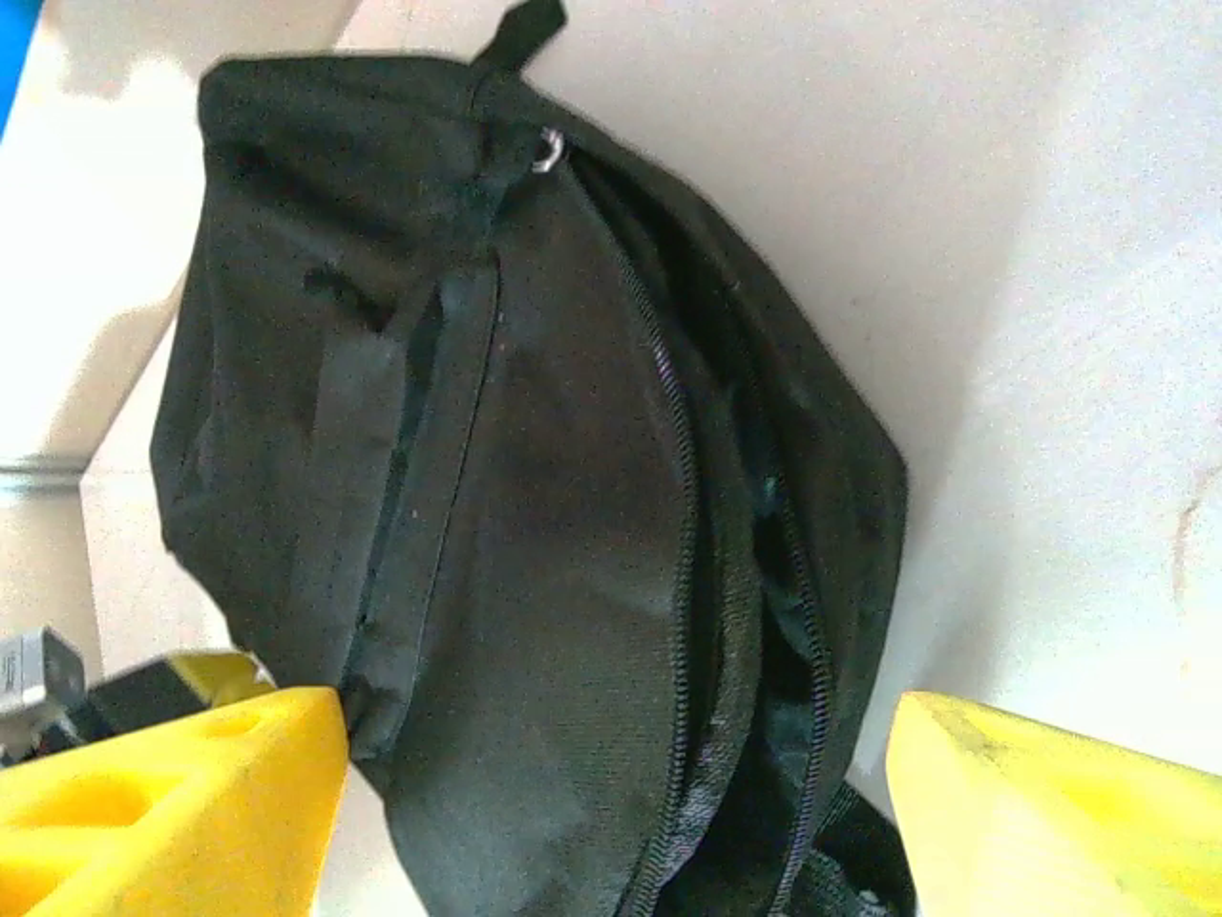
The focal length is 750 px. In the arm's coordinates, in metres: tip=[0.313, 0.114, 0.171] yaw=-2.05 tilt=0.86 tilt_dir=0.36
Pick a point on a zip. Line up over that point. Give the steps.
Zip: pixel (688, 574)
Going straight down, the gripper lands at: (974, 605)
Error right in the picture ≈ -0.026 m
Error up in the picture ≈ 0.013 m
Picture right, in the arm's axes = (cos(yaw), sin(yaw)) = (cos(-2.05), sin(-2.05)) = (-0.461, -0.887)
Picture up, in the arm's axes = (-sin(yaw), cos(yaw)) = (0.887, -0.461)
Move = error right · picture right + error up · picture up = -0.026 · (-0.461, -0.887) + 0.013 · (0.887, -0.461) = (0.024, 0.017) m
Target = tip + move = (0.313, 0.114) + (0.024, 0.017) = (0.337, 0.131) m
Distance to move = √(0.024² + 0.017²) = 0.029 m
Lined up before the move (within 0.02 m)? 0.029 ≥ 0.02, so no
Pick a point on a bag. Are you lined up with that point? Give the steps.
Bag: pixel (535, 478)
Going straight down, the gripper lands at: (974, 605)
Error right in the picture ≈ -0.097 m
Error up in the picture ≈ 0.034 m
Picture right, in the arm's axes = (cos(yaw), sin(yaw)) = (cos(-2.05), sin(-2.05)) = (-0.461, -0.887)
Picture up, in the arm's axes = (-sin(yaw), cos(yaw)) = (0.887, -0.461)
Move = error right · picture right + error up · picture up = -0.097 · (-0.461, -0.887) + 0.034 · (0.887, -0.461) = (0.075, 0.070) m
Target = tip + move = (0.313, 0.114) + (0.075, 0.070) = (0.388, 0.184) m
Distance to move = √(0.075² + 0.070²) = 0.103 m
Lined up (within 0.02 m)? 0.103 ≥ 0.02, so no
